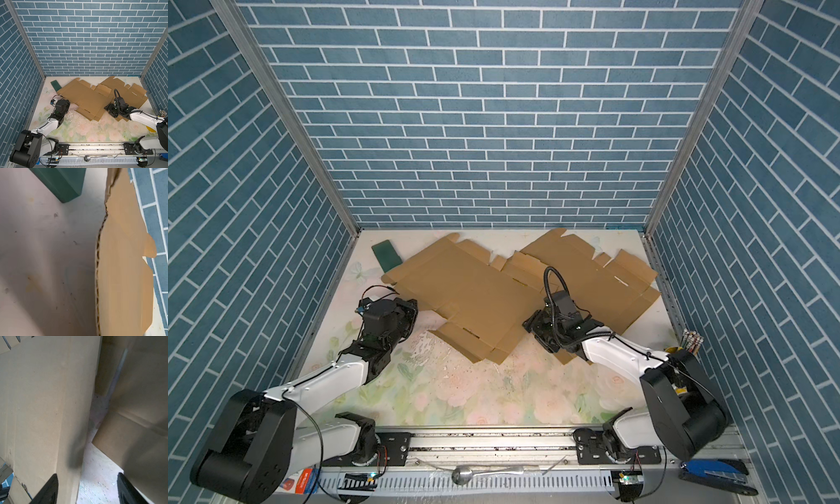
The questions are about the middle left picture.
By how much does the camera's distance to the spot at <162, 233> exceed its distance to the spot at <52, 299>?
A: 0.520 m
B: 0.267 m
B: 0.267 m
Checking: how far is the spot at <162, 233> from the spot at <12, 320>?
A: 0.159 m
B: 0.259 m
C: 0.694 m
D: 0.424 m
D: 0.424 m
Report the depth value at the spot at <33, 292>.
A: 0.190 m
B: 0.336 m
A: 0.190 m
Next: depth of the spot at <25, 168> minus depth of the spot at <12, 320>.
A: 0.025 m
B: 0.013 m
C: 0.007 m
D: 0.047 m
D: 0.047 m
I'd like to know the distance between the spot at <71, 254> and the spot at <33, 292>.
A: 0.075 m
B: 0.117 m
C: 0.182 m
A: 0.075 m
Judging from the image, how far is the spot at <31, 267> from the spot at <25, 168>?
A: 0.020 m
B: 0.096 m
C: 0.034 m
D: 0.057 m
B: 0.096 m
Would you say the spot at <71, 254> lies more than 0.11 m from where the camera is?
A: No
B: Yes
B: Yes
